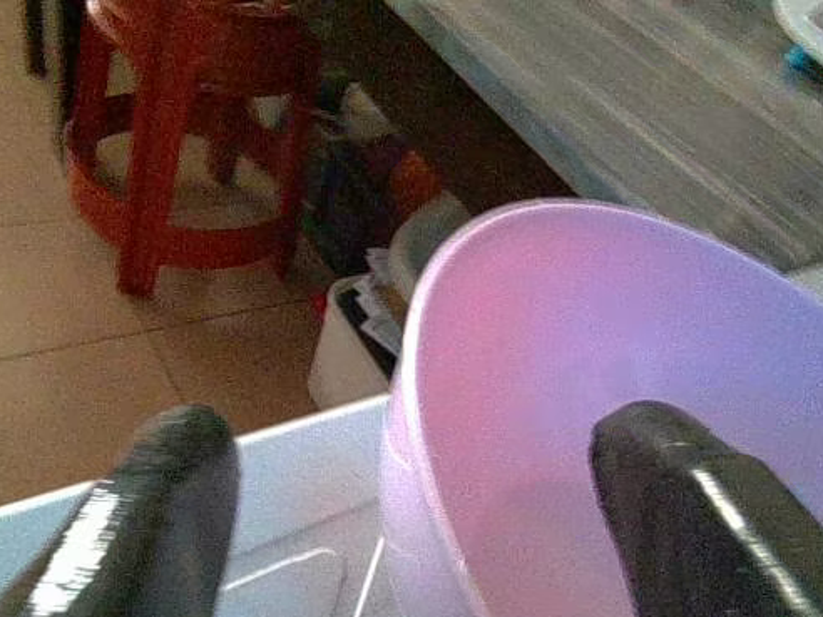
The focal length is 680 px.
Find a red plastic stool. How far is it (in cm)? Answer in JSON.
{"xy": [204, 57], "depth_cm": 82.1}
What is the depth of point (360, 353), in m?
0.874
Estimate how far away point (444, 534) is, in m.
0.085
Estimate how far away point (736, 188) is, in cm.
34.0
